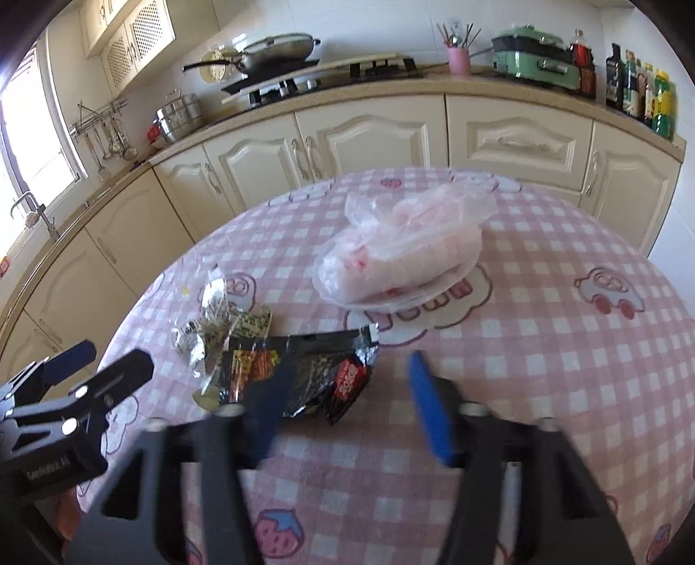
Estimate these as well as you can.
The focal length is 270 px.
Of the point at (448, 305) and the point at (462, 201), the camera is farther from the point at (448, 305).
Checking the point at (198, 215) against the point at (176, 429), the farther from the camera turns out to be the point at (198, 215).
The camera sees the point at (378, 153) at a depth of 25.9 in.
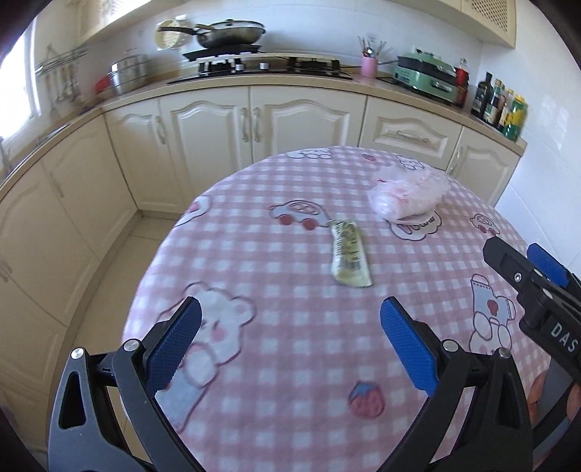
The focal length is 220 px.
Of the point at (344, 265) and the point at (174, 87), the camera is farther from the point at (174, 87).
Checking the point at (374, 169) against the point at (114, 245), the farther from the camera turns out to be the point at (114, 245).
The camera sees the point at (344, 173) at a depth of 12.5 in.
